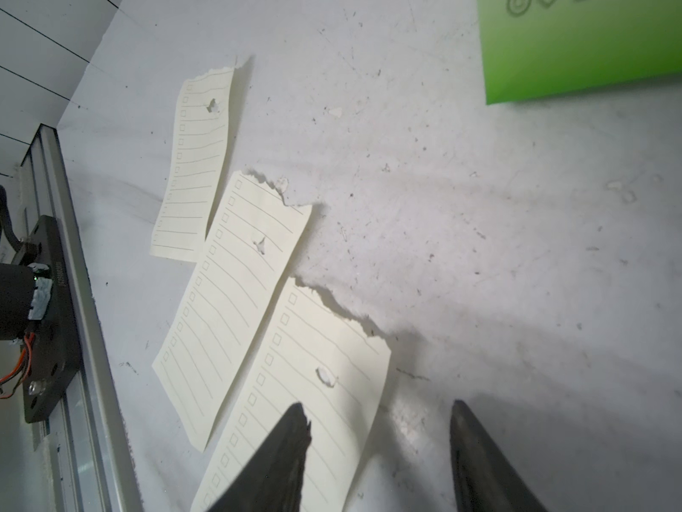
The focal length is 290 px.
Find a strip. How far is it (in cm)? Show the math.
Pixel: (201, 118)
Edges: (176, 259), (212, 70)
Span in pixels = √((212 − 176)² + (259 − 70)²) = 192 px
Real span ≈ 13.3 cm
Depth = focal length × real span ÷ span in pixels = 290 × 13.3 ÷ 192 = 20.1 cm
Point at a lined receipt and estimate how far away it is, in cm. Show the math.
Pixel: (255, 231)
Edges: (174, 407), (273, 189)
Span in pixels = √((273 − 174)² + (407 − 189)²) = 239 px
Real span ≈ 12.7 cm
Depth = focal length × real span ÷ span in pixels = 290 × 12.7 ÷ 239 = 15.4 cm
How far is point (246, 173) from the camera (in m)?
0.17
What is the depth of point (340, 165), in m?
0.14
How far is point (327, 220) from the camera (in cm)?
13.7
